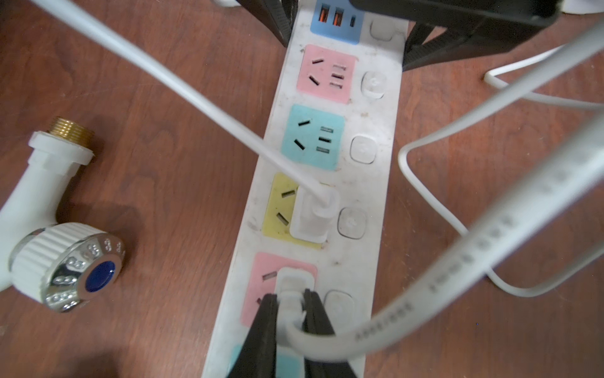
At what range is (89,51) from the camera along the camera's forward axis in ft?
0.525

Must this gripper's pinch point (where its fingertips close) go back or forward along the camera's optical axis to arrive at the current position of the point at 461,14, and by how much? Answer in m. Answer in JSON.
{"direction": "back", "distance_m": 0.025}

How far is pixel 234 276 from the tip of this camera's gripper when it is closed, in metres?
0.032

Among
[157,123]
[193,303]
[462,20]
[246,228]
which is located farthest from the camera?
[157,123]

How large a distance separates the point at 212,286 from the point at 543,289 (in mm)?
226

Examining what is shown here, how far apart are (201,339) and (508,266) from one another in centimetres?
21.2

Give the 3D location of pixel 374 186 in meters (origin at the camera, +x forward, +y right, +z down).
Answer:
(0.112, 0.042, -0.001)

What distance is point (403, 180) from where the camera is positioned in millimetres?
157

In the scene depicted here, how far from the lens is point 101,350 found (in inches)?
4.85

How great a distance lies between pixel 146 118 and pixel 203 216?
7.9 centimetres

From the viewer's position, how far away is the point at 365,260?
0.340ft

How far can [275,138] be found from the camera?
0.118 metres

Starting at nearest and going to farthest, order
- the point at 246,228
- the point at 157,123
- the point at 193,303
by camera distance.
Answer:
the point at 246,228, the point at 193,303, the point at 157,123

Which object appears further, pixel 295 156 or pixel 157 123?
pixel 157 123

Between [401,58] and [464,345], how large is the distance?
0.175m

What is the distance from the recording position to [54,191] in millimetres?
125

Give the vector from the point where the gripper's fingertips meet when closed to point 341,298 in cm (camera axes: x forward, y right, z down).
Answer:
(0.5, 2.1, -0.2)

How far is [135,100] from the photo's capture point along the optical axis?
0.507ft

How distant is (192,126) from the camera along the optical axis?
153 mm

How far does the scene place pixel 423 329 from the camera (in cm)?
13.8

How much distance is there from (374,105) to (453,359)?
0.158 meters

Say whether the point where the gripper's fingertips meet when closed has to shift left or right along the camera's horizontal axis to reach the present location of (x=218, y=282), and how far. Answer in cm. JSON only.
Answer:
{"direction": "left", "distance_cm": 4.9}

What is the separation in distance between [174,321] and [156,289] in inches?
0.83

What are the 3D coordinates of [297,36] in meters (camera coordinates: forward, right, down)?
(0.127, 0.001, -0.084)

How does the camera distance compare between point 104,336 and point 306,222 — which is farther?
point 104,336

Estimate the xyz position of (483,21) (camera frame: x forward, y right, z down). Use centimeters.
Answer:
(6.9, 6.2, -5.1)

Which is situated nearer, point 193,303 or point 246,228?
point 246,228
